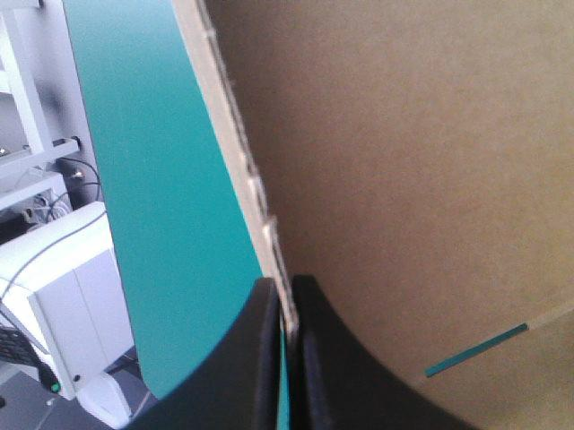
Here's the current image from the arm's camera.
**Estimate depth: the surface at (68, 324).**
Approx. 1729 mm.

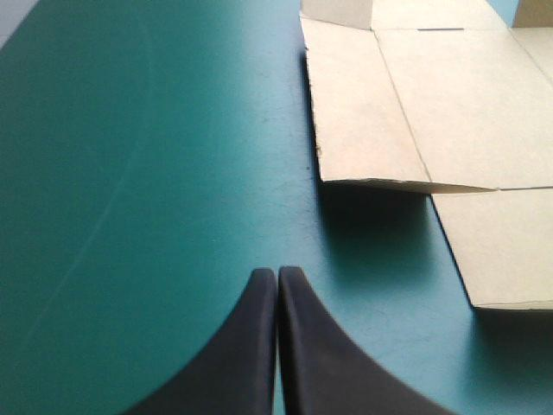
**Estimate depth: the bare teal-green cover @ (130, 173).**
Approx. 369 mm.

